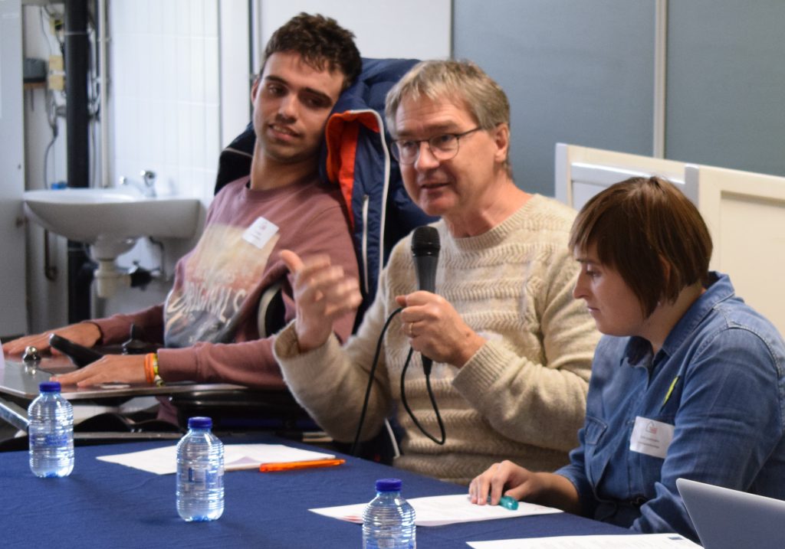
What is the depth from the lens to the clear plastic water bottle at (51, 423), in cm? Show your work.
Edge pixels: (49, 381), (52, 478)
Physical size across the line of sight ≈ 13.8 cm
Size in the image = √((52 − 49)² + (478 − 381)²) = 97 px
Focal length ≈ 2480 px
Distance = focal length × physical size / size in the image = 2480 × 13.8 / 97 = 352.8 cm
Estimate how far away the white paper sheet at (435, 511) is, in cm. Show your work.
Edge pixels: (332, 518), (545, 506)
Physical size across the line of sight ≈ 28.4 cm
Size in the image = √((545 − 332)² + (518 − 506)²) = 213 px
Distance = focal length × physical size / size in the image = 2480 × 28.4 / 213 = 330.7 cm
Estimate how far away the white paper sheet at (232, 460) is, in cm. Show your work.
Edge pixels: (104, 462), (318, 451)
Physical size across the line of sight ≈ 31.5 cm
Size in the image = √((318 − 104)² + (462 − 451)²) = 214 px
Distance = focal length × physical size / size in the image = 2480 × 31.5 / 214 = 365.0 cm
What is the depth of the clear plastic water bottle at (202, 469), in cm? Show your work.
Edge pixels: (200, 417), (200, 522)
Physical size across the line of sight ≈ 13.9 cm
Size in the image = 522 − 417 = 105 px
Distance = focal length × physical size / size in the image = 2480 × 13.9 / 105 = 328.3 cm
